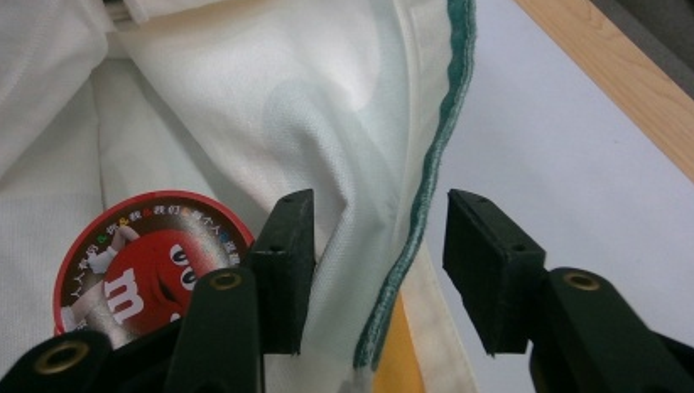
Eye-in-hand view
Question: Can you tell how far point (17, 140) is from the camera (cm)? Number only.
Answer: 16.0

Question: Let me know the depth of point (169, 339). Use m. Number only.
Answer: 0.061

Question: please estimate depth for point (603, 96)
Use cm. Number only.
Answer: 26.3

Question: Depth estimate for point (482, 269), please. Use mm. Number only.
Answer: 80

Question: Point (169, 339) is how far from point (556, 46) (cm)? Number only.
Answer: 31.5

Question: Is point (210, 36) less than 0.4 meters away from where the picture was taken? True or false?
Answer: True.

